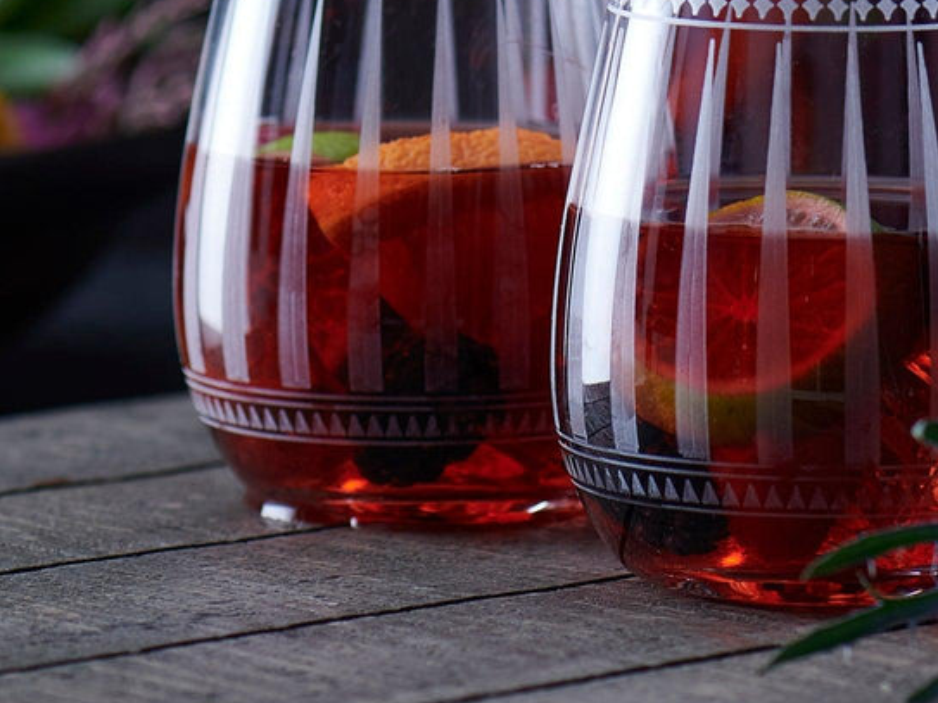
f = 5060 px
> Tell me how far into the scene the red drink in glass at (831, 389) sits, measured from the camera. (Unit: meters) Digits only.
0.817
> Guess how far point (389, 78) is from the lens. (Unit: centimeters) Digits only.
89.5
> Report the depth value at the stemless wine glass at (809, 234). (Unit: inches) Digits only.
32.3
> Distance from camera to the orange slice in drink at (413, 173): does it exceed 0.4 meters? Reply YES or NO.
YES
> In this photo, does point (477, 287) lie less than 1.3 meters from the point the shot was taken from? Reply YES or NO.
YES
